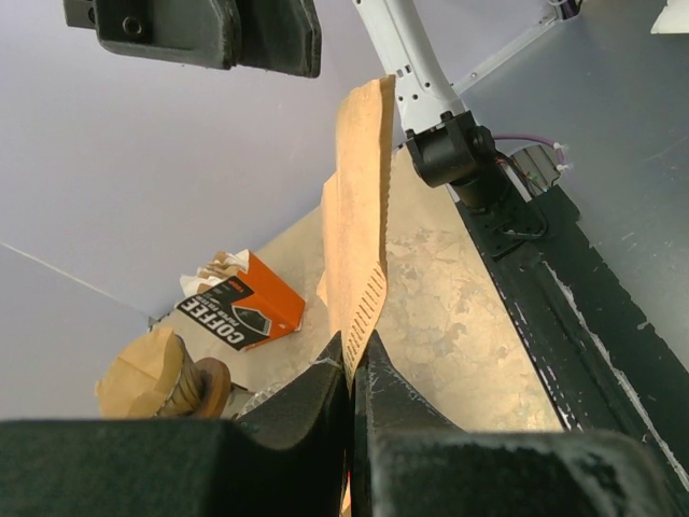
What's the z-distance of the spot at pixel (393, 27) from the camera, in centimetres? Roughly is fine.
approx. 48 centimetres

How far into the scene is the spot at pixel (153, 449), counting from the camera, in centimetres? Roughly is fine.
approx. 3 centimetres

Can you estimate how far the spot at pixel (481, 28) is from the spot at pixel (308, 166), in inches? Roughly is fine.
approx. 15 inches

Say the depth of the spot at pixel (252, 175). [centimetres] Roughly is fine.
approx. 87 centimetres

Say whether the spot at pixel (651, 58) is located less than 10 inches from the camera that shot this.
no

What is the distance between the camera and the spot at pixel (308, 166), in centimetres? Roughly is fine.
approx. 87 centimetres

